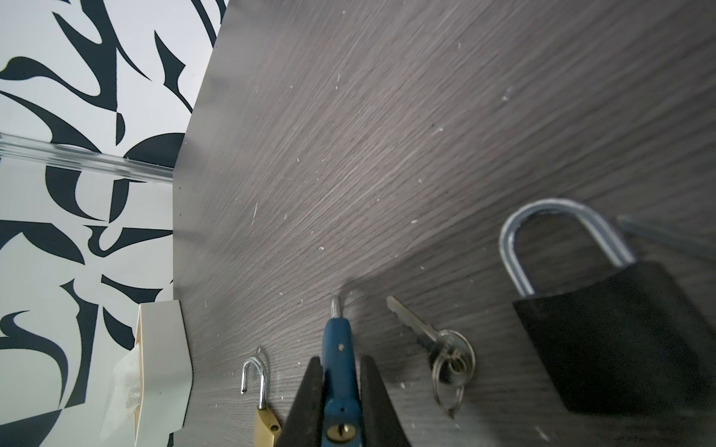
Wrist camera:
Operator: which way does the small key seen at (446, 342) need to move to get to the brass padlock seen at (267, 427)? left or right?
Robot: left
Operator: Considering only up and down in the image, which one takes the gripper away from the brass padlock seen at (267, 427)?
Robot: up
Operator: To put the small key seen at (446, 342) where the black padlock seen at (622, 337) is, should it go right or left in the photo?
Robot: right
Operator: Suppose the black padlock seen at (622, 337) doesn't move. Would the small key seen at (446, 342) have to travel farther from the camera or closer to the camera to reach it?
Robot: closer
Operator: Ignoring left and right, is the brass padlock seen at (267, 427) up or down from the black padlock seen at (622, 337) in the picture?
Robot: down
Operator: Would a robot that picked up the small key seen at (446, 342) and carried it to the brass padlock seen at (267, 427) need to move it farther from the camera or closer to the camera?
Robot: farther
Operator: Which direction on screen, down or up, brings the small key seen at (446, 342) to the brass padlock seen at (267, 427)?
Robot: down
